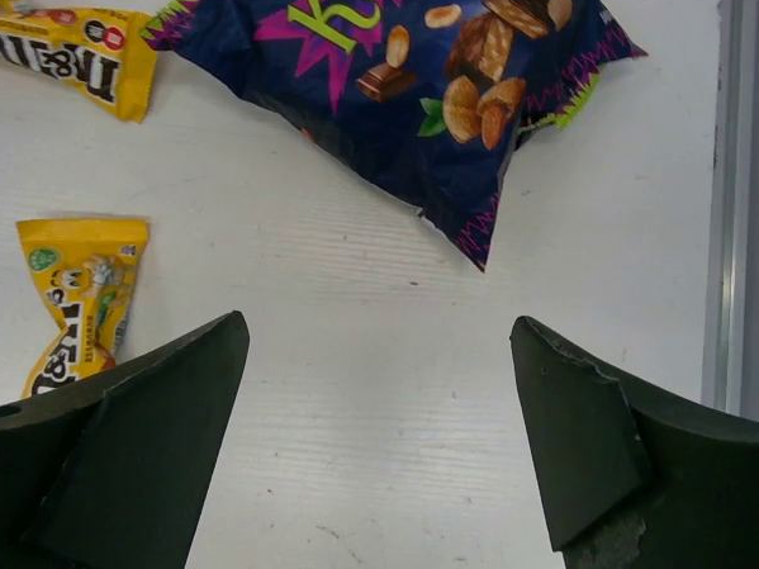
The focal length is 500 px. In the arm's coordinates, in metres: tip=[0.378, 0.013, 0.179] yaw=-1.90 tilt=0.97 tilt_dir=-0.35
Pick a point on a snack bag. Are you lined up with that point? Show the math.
Snack bag: at (408, 65)
Where the gripper would land if lowered vertically: (379, 320)
Error right in the picture ≈ 0.014 m
Error up in the picture ≈ 0.127 m
Picture right, in the arm's axes = (cos(yaw), sin(yaw)) = (cos(-1.90), sin(-1.90)) = (-0.323, -0.946)
Picture up, in the arm's axes = (-sin(yaw), cos(yaw)) = (0.946, -0.323)
Move = error right · picture right + error up · picture up = 0.014 · (-0.323, -0.946) + 0.127 · (0.946, -0.323) = (0.116, -0.054) m
Target = tip + move = (0.378, 0.013) + (0.116, -0.054) = (0.494, -0.041) m
Length of the move = √(0.116² + (-0.054)²) = 0.128 m
Lined up (within 0.02 m)? 0.128 ≥ 0.02, so no
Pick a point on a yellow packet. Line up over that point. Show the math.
Yellow packet: at (93, 50)
Where the gripper would land if lowered vertically: (379, 320)
Error right in the picture ≈ -0.165 m
Error up in the picture ≈ 0.151 m
Picture right, in the arm's axes = (cos(yaw), sin(yaw)) = (cos(-1.90), sin(-1.90)) = (-0.323, -0.946)
Picture up, in the arm's axes = (-sin(yaw), cos(yaw)) = (0.946, -0.323)
Move = error right · picture right + error up · picture up = -0.165 · (-0.323, -0.946) + 0.151 · (0.946, -0.323) = (0.196, 0.107) m
Target = tip + move = (0.378, 0.013) + (0.196, 0.107) = (0.574, 0.120) m
Length of the move = √(0.196² + 0.107²) = 0.223 m
Lined up before moving (within 0.02 m)? 0.223 ≥ 0.02, so no
